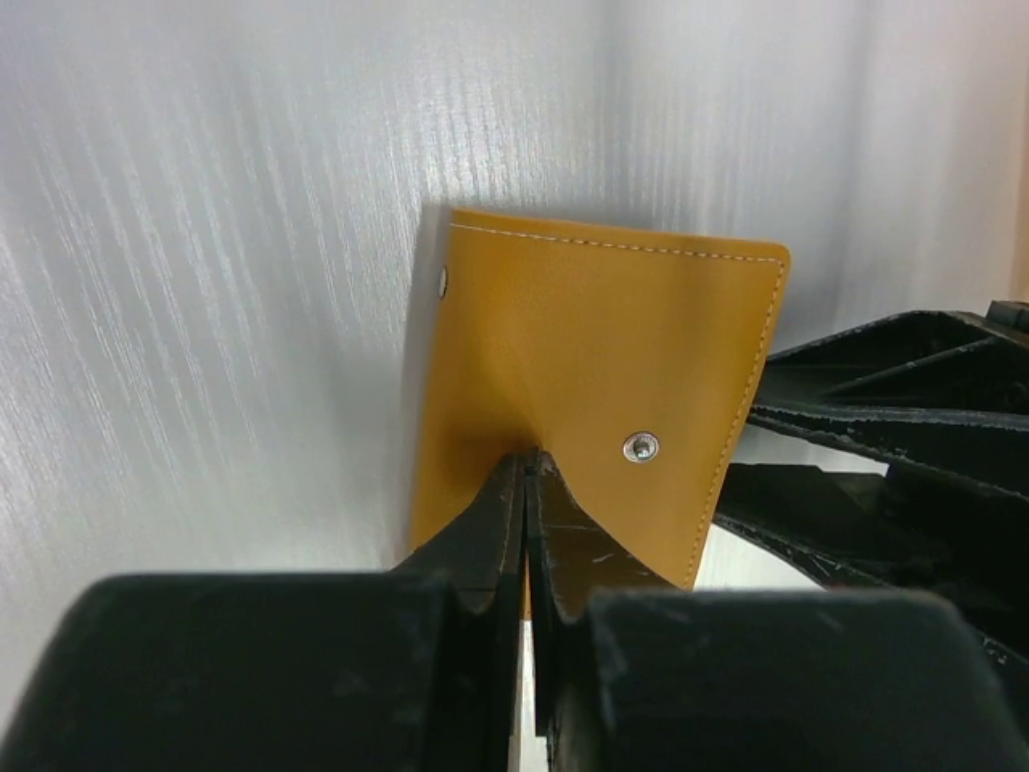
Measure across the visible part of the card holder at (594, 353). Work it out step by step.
Physical size ≈ 7.7 cm
Opposite edges: (429, 372), (744, 417)
Size in pixels = √((744 - 429)² + (417 - 372)²) = 318 px
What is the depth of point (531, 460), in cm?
13.7
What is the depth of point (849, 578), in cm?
15.0
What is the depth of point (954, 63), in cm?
19.0
